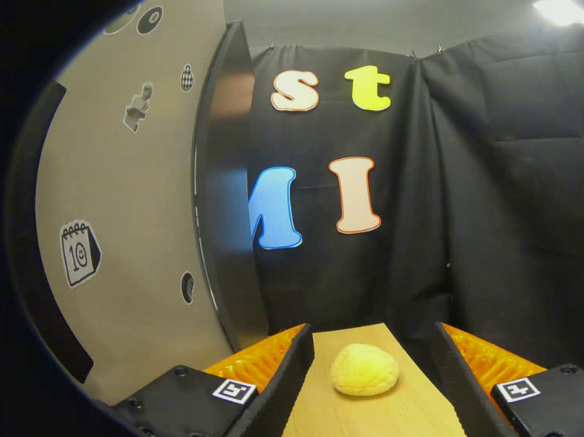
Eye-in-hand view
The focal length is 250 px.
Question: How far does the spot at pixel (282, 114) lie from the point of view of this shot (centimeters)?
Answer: The depth is 75.9 centimeters.

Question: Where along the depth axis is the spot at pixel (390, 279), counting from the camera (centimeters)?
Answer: About 71.8 centimeters from the camera.

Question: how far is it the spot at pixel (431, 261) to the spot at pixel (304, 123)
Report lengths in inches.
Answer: Straight line: 26.4 inches.

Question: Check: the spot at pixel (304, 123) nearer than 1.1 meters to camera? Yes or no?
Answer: yes

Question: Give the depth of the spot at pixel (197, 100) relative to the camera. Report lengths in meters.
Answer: Looks like 0.304 meters.

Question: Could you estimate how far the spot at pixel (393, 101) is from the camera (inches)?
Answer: Somewhere near 30.1 inches.

